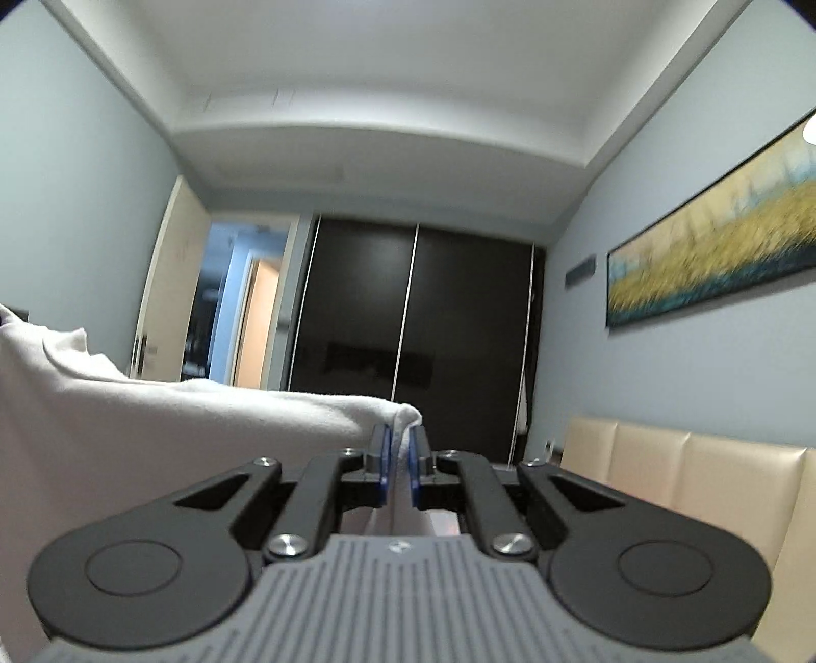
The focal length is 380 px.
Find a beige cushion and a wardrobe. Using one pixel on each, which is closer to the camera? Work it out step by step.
Beige cushion: pixel (644, 468), depth: about 107.2 cm
Wardrobe: pixel (417, 316), depth: about 270.5 cm
Compare the depths: 107.2 < 270.5
Closer: beige cushion
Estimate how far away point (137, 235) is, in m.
1.939
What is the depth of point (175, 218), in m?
2.042
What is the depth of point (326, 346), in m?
2.671
